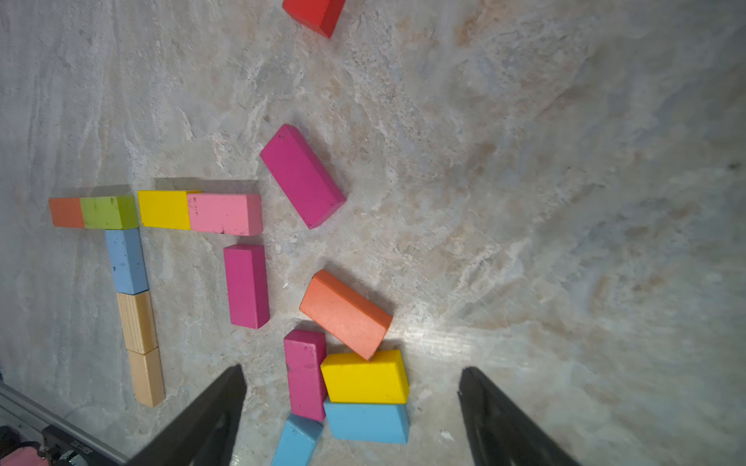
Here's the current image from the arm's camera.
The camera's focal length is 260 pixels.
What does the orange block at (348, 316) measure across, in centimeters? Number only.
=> 3
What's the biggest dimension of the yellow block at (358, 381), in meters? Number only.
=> 0.06
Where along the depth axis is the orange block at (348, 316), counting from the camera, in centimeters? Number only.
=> 18
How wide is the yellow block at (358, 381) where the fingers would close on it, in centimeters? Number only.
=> 3
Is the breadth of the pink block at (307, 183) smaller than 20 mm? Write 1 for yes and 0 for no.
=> 0
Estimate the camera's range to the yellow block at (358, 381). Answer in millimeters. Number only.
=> 184
